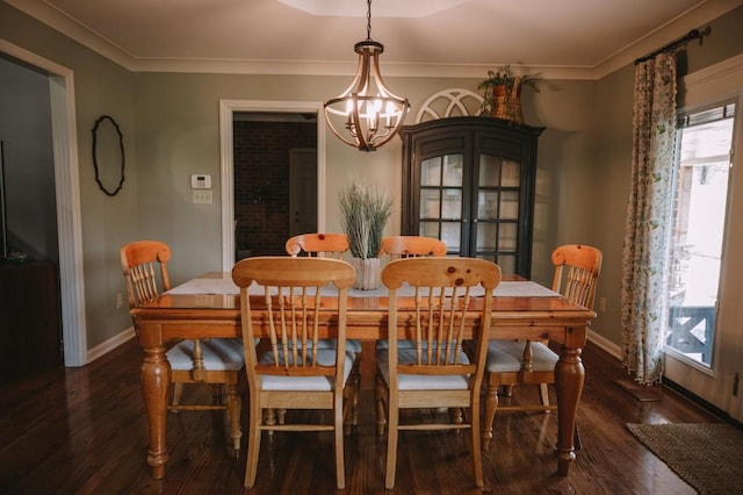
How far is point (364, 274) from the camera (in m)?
2.189
